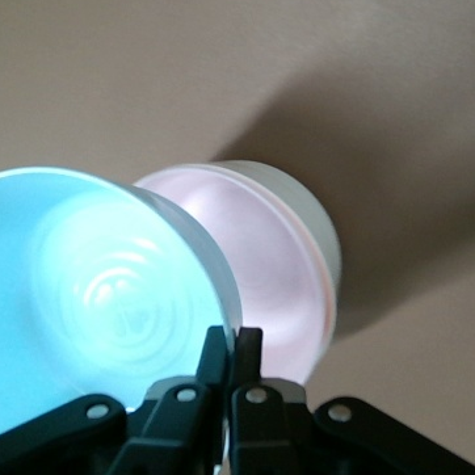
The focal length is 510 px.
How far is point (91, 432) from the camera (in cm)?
10.4
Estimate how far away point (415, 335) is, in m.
0.26
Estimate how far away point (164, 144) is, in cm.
29.2
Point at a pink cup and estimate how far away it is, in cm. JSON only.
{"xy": [319, 230], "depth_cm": 23.8}
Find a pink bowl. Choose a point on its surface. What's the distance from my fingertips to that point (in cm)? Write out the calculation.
Where the fingertips would meet: at (237, 358), depth: about 16.4 cm
Pink bowl: at (274, 278), depth: about 26.7 cm
Forward = object depth - fingertip depth = 26.7 - 16.4 = 10.3 cm
Right of the fingertips: about 1.3 cm
Down from the fingertips: about -0.5 cm
Straight-line distance = sqrt(forward^2 + right^2 + down^2) = sqrt(10.3^2 + 1.3^2 + (-0.5)^2) = 10.4 cm
